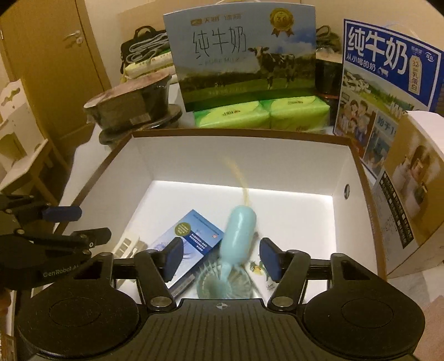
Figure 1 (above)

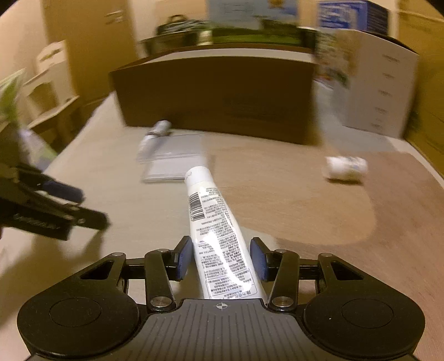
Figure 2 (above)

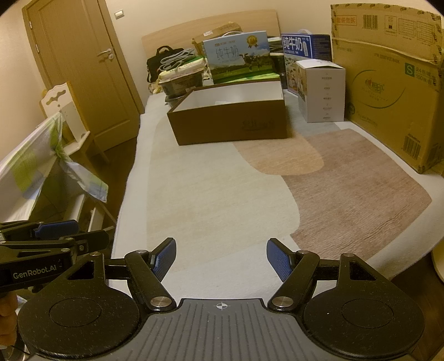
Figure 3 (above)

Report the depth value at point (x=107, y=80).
63.0 inches.
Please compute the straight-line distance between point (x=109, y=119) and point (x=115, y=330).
90.5 inches.
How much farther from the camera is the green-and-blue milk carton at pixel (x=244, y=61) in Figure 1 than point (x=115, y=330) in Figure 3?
10.9 inches.
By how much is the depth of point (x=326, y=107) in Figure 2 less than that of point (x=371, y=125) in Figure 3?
3.8 inches.
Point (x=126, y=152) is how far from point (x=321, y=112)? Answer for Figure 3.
70.6 inches.
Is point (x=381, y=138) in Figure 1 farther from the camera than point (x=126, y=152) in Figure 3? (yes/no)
No.
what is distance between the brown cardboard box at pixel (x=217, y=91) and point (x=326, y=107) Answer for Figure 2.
10.2 inches.
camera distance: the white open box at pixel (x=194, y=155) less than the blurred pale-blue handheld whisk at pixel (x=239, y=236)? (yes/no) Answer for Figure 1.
No.
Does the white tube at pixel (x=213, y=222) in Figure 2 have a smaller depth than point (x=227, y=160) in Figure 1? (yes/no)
Yes.
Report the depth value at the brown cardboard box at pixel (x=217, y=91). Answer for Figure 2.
10.3 inches.
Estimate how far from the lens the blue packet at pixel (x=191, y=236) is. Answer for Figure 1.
10.1 inches.
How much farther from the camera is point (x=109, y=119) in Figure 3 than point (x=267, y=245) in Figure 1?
69.0 inches.
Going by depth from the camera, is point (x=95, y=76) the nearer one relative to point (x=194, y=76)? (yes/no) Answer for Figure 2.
No.
